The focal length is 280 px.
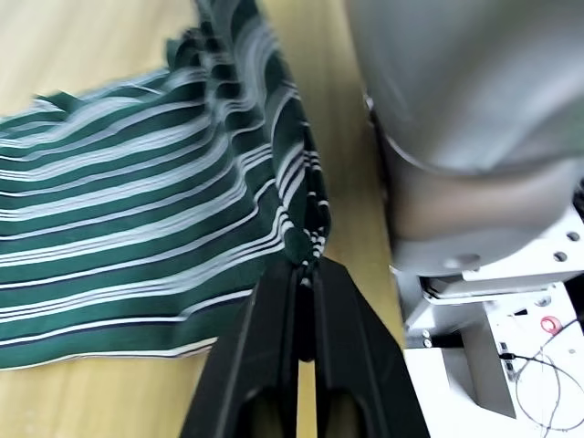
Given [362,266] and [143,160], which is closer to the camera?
[362,266]

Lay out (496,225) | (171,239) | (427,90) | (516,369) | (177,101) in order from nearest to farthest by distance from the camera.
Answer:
(427,90), (496,225), (171,239), (177,101), (516,369)

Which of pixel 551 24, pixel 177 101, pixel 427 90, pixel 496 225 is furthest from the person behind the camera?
pixel 177 101

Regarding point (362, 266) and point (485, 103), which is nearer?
point (485, 103)

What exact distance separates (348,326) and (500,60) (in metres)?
0.07

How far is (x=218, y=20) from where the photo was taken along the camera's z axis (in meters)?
0.19

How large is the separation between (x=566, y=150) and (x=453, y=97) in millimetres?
42

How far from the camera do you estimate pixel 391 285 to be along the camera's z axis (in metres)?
0.14

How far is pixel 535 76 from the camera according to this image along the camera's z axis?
0.07 meters

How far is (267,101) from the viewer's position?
0.423 feet

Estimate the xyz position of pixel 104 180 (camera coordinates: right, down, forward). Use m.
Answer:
(-0.143, -0.042, 0.206)

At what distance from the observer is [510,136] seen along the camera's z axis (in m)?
0.08

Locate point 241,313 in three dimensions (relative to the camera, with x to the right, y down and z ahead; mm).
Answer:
(-13, 19, 67)

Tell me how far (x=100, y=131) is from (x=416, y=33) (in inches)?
9.58

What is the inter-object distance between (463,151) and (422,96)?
0.02 m

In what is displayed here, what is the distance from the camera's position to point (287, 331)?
6.2 cm

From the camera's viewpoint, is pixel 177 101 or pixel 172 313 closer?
pixel 172 313

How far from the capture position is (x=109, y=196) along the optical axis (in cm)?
19.8

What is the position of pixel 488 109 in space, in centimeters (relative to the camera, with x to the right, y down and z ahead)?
(5.5, -3.6, 7.9)

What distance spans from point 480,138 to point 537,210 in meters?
0.05

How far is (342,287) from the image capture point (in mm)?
72

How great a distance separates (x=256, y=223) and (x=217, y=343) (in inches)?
3.58

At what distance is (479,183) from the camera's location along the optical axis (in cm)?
10.8
